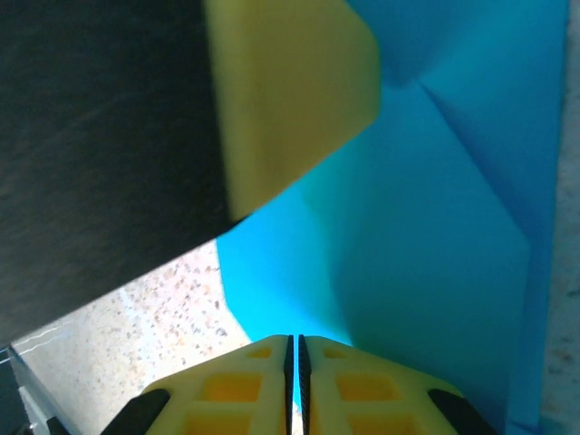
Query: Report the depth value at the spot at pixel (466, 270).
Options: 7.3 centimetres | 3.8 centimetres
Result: 7.3 centimetres
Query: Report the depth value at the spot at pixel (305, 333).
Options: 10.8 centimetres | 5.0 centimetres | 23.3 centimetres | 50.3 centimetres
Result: 10.8 centimetres
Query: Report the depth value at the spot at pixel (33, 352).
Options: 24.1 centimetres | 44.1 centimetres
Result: 44.1 centimetres
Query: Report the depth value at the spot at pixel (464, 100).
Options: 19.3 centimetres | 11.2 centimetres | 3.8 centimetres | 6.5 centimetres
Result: 6.5 centimetres
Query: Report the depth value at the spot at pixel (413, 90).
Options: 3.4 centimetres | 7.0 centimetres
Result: 7.0 centimetres
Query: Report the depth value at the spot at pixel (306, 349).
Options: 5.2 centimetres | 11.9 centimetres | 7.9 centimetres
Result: 7.9 centimetres
